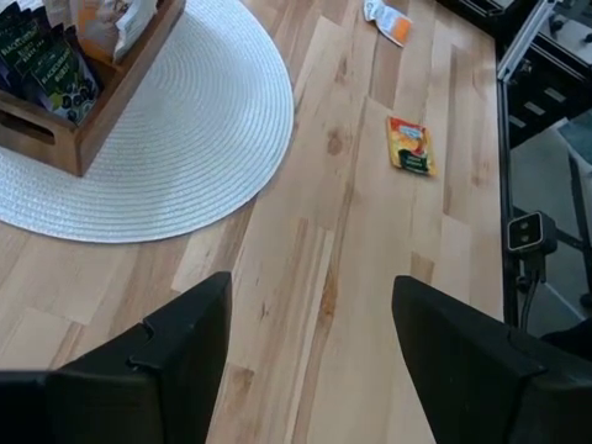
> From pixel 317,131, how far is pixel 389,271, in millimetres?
roughly 177 millimeters
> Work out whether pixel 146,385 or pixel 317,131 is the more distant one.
pixel 317,131
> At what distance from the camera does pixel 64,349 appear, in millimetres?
roughly 277 millimeters
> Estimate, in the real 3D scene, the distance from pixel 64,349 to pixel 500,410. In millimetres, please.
roughly 296 millimeters
